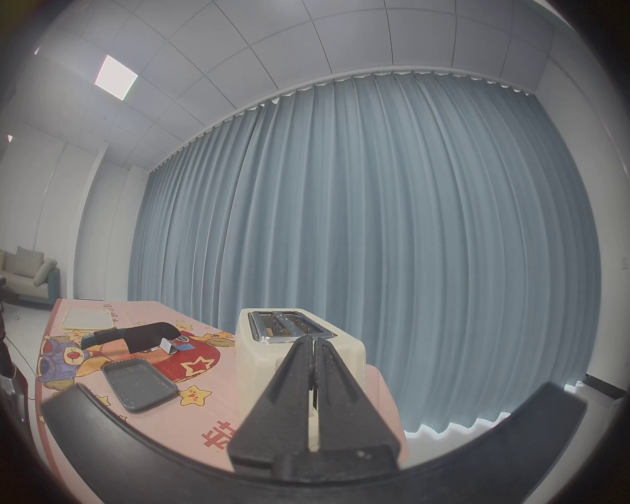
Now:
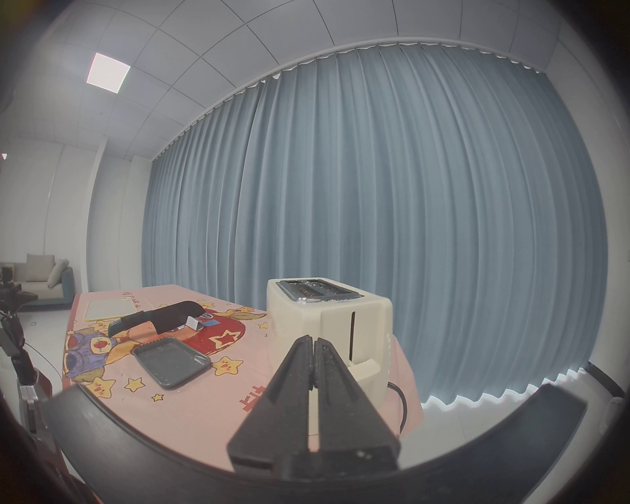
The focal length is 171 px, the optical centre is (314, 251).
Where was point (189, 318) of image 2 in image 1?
[163, 340]
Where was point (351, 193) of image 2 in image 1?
[340, 218]
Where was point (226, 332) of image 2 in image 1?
[200, 358]
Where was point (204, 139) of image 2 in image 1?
[201, 157]
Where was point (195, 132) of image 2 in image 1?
[193, 148]
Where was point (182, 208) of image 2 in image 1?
[174, 224]
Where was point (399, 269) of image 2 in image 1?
[388, 296]
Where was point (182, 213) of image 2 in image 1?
[173, 229]
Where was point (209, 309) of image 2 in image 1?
[186, 332]
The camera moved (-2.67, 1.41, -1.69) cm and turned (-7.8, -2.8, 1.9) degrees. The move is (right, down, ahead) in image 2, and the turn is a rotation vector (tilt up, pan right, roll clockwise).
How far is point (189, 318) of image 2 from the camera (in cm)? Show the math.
In image 1: (163, 340)
Lens distortion: too large to triangulate
Depth by eye ≈ 38.9 cm
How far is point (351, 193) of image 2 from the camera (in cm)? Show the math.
In image 1: (340, 218)
Lens distortion: small
With the camera's turn undone = (340, 218) rotated by (7.8, 2.8, -1.9) degrees = (348, 192)
Shift in x = 348 − 351 = -3 px, too small to triangulate
Depth by eye ≈ 99.2 cm
